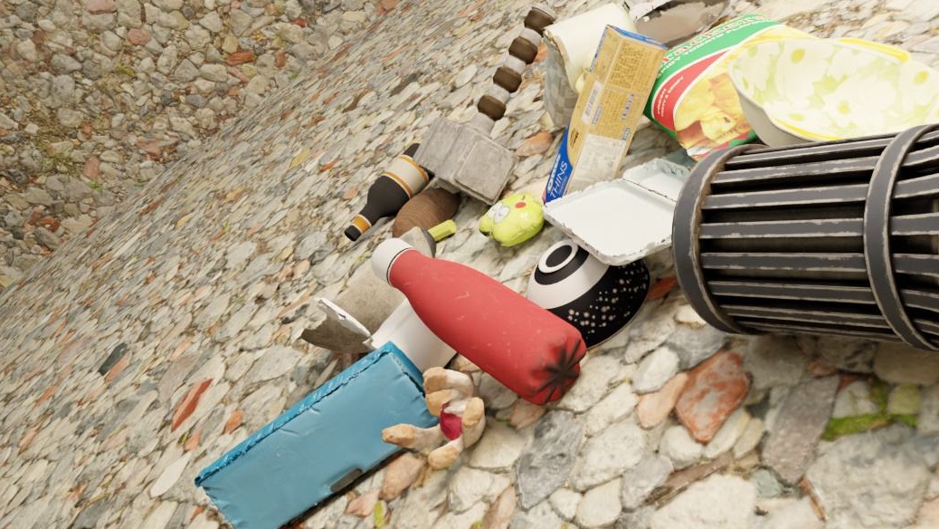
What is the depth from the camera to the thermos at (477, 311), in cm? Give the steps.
Edge pixels: (377, 247), (576, 380)
Real size across the view ≈ 21.8 cm
Size in the image = sqrt((576 - 377)^2 + (380 - 247)^2) = 239 px
Focal length ≈ 830 px
Depth = focal length * real size / size in the image = 830 * 21.8 / 239 = 75.7 cm
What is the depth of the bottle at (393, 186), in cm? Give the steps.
Edge pixels: (344, 235), (418, 165)
Real size across the view ≈ 15.5 cm
Size in the image = sqrt((418 - 344)^2 + (235 - 165)^2) = 102 px
Depth = focal length * real size / size in the image = 830 * 15.5 / 102 = 126.1 cm
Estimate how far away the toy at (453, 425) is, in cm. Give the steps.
Edge pixels: (467, 373), (414, 450)
Real size across the view ≈ 8.2 cm
Size in the image = sqrt((467 - 414)^2 + (450 - 373)^2) = 93 px
Depth = focal length * real size / size in the image = 830 * 8.2 / 93 = 73.2 cm
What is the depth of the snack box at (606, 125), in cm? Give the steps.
Edge pixels: (614, 26), (546, 203)
Real size across the view ≈ 19.9 cm
Size in the image = sqrt((614 - 546)^2 + (203 - 26)^2) = 190 px
Depth = focal length * real size / size in the image = 830 * 19.9 / 190 = 86.9 cm
